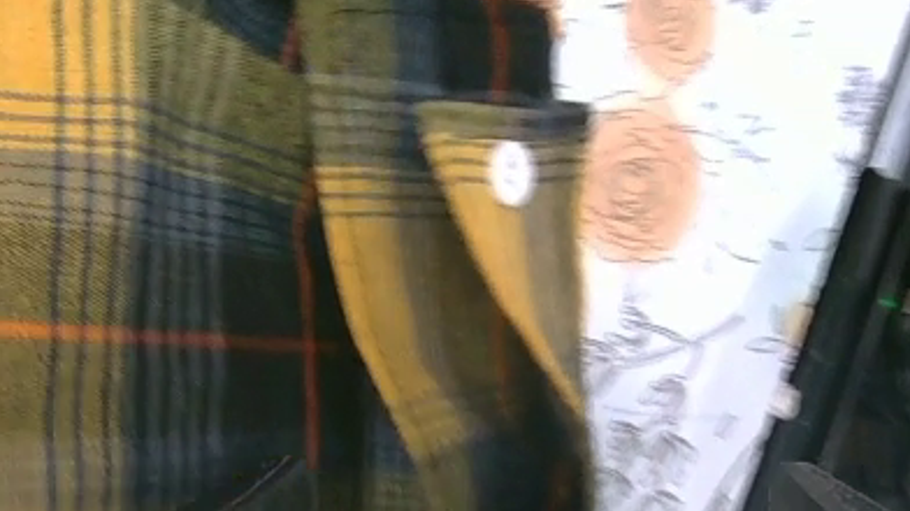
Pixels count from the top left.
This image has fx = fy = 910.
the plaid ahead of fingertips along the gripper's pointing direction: 0.7 in
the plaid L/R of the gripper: Left
